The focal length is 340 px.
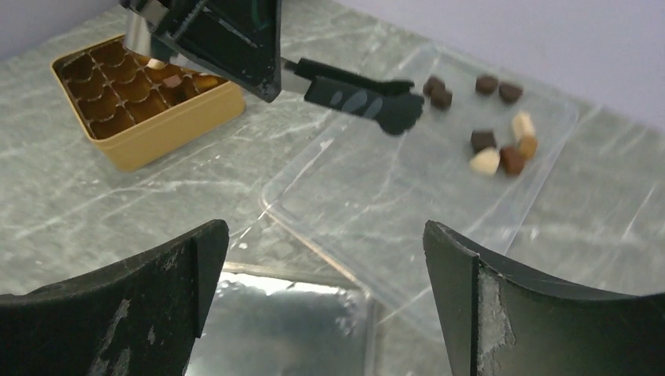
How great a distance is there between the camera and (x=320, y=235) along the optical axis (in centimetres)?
36.7

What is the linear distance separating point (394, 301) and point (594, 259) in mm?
221

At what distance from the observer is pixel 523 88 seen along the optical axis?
19.54 inches

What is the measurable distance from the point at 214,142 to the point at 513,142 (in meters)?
0.39

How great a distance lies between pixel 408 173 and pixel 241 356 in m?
0.27

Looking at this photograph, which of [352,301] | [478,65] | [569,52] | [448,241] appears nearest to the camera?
[448,241]

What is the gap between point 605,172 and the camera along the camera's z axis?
419mm

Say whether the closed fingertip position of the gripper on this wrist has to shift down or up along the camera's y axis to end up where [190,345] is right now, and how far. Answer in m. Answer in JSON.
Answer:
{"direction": "down", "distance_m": 0.034}

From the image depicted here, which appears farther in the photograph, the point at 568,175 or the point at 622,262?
the point at 568,175

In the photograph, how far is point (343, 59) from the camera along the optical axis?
532 millimetres

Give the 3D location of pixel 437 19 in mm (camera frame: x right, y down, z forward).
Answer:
(157, -265, 539)

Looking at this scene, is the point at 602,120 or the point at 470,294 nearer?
the point at 470,294

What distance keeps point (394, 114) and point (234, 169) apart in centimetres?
22.4

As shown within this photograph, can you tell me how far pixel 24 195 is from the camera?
1.281 feet

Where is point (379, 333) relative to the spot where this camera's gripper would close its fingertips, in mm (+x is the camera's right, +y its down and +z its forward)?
(43, 118, 165)

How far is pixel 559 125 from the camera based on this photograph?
45.8 cm

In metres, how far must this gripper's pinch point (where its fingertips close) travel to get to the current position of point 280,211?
0.24

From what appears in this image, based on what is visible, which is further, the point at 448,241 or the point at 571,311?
the point at 448,241

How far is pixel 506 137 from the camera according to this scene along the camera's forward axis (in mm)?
447

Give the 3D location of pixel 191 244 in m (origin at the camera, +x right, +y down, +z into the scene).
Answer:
(-0.049, 0.019, 0.113)

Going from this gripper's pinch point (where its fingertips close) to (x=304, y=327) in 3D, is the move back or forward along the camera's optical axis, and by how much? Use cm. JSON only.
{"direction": "forward", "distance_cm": 16.6}

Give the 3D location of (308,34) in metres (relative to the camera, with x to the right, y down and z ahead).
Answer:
(-0.050, -0.255, 0.567)

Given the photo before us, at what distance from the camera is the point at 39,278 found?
338mm

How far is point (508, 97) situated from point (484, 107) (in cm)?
3.4

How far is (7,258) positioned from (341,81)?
1.285ft

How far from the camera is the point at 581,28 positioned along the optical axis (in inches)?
17.10

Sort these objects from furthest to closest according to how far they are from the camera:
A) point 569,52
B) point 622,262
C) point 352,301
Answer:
point 569,52 > point 622,262 > point 352,301
